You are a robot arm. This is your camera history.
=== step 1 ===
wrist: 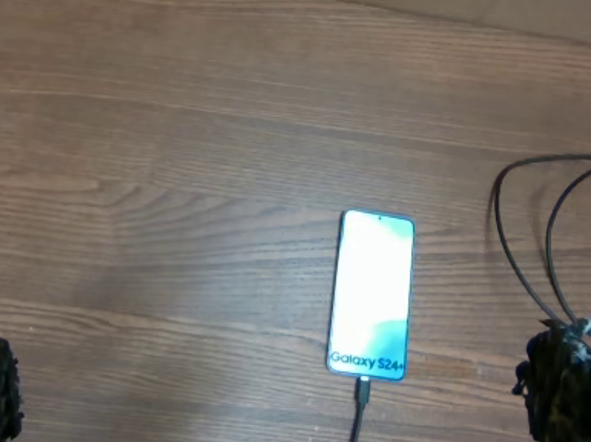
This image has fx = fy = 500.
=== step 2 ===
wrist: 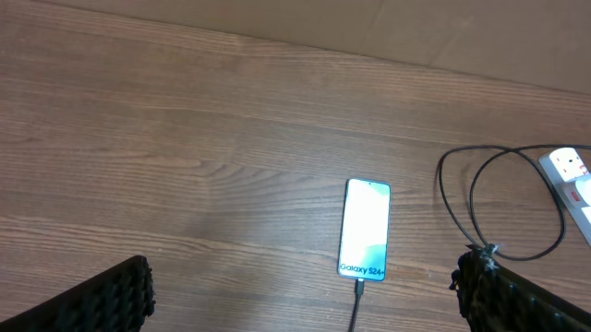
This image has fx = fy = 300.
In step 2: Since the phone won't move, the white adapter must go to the left in the image to meet it.
